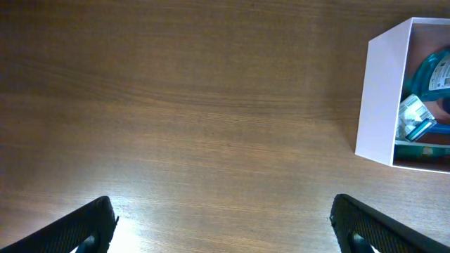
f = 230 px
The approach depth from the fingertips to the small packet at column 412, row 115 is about 10 in.
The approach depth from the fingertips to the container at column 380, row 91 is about 10 in.
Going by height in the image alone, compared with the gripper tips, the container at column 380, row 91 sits higher.
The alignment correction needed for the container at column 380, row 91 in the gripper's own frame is 9 in to the right and 1 in down.
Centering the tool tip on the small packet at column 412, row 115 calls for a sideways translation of 11 in to the right.
